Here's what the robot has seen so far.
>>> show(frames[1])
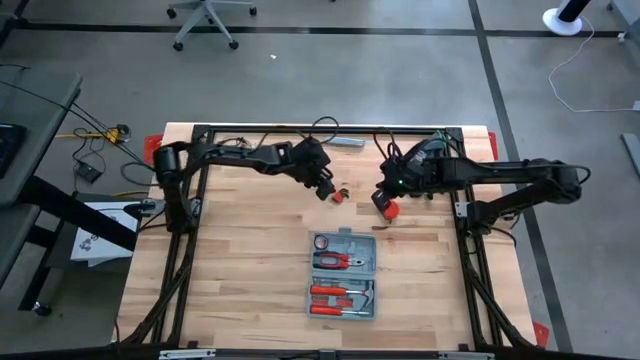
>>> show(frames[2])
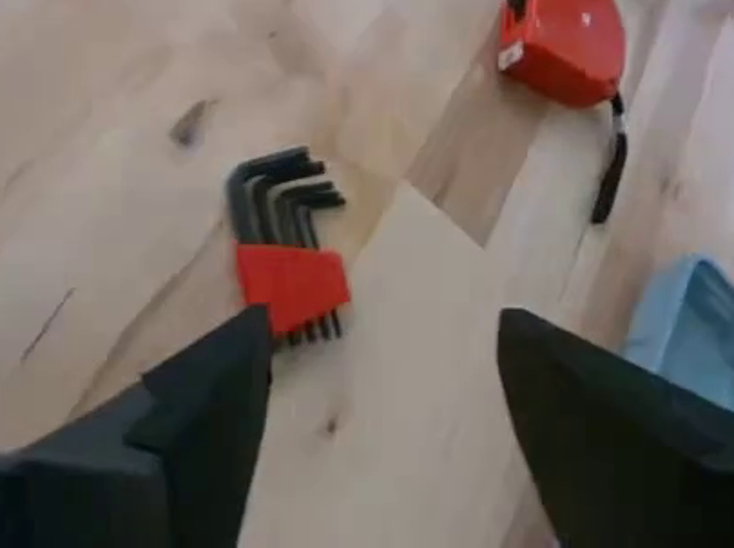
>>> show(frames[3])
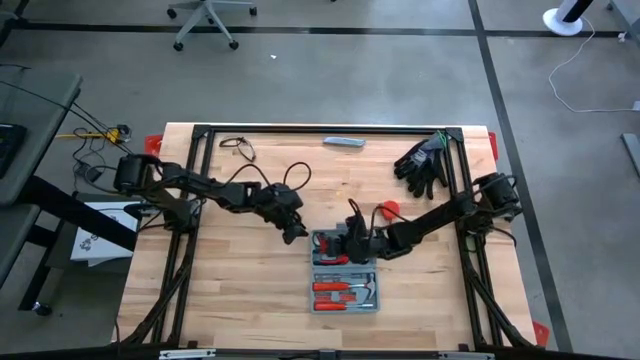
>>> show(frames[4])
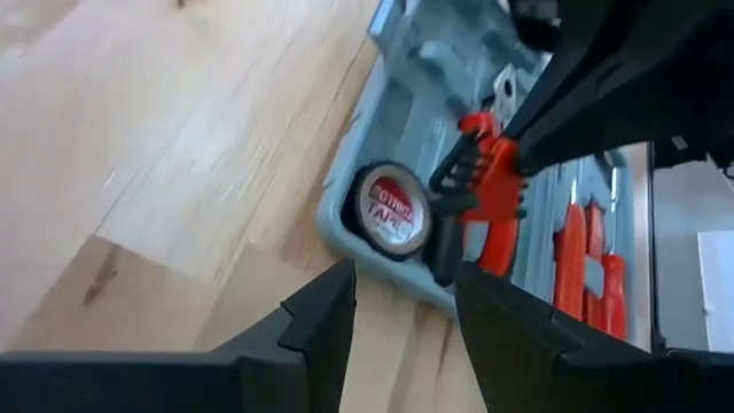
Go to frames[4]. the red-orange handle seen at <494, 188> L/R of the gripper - Right
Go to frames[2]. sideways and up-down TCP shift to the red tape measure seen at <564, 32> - Right by 8.9 centimetres; up by 4.9 centimetres
